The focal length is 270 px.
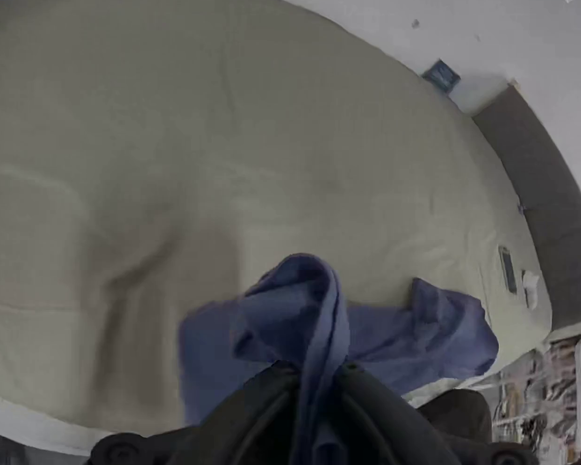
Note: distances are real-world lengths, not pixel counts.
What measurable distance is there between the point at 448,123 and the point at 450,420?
94.2 cm

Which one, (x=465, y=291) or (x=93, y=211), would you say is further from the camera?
(x=465, y=291)

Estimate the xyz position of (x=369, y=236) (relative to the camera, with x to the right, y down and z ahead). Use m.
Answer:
(0.117, 0.006, 0.380)

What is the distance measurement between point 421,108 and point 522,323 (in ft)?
2.439

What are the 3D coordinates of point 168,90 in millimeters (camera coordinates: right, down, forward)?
(-182, -205, 330)

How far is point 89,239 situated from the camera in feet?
0.726

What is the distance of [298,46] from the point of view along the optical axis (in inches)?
22.11

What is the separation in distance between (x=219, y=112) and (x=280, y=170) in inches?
4.99

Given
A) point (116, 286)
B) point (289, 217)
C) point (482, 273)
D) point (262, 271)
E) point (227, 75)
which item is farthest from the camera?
point (482, 273)

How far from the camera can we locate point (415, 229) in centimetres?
44.0

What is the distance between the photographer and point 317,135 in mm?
423

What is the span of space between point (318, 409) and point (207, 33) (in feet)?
2.013

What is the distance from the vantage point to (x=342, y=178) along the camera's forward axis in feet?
1.330

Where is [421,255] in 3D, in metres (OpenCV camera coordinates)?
(0.227, 0.040, 0.420)

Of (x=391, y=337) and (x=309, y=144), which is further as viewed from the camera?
(x=309, y=144)

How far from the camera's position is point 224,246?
11.08 inches

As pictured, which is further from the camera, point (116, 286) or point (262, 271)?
point (262, 271)

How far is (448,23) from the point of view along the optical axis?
757 millimetres

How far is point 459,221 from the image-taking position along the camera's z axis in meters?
0.536

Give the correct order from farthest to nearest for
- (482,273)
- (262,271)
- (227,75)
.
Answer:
(482,273), (227,75), (262,271)

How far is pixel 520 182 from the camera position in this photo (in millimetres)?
808

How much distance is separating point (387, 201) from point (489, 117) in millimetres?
1114

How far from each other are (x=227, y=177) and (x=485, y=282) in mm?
590
